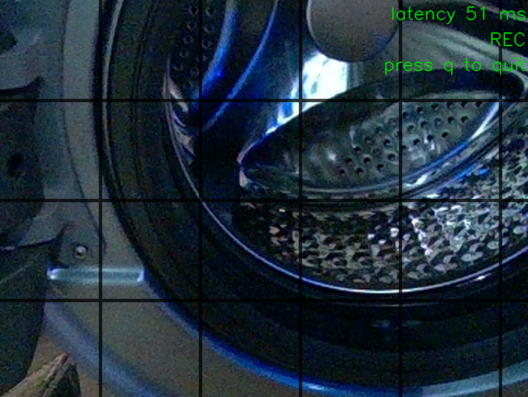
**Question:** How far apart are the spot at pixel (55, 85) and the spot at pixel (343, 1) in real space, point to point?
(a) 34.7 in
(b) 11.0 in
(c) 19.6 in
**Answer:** (c) 19.6 in

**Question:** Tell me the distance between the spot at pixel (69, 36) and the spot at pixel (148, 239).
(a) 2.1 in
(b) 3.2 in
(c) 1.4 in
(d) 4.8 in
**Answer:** (d) 4.8 in

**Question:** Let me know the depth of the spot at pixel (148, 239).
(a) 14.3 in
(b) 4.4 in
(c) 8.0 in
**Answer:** (a) 14.3 in

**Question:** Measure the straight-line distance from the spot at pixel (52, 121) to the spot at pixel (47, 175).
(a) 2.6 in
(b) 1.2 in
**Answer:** (b) 1.2 in

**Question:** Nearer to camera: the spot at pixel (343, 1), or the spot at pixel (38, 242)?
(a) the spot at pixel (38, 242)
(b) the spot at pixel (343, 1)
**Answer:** (a) the spot at pixel (38, 242)

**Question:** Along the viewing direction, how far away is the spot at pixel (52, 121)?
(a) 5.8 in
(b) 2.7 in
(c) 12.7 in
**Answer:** (c) 12.7 in

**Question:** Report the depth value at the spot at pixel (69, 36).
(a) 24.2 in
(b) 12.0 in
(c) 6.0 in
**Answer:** (b) 12.0 in

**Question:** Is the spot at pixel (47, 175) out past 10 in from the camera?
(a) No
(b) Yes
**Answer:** (b) Yes

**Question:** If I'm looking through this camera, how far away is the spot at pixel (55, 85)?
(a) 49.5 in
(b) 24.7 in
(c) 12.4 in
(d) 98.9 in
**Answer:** (c) 12.4 in

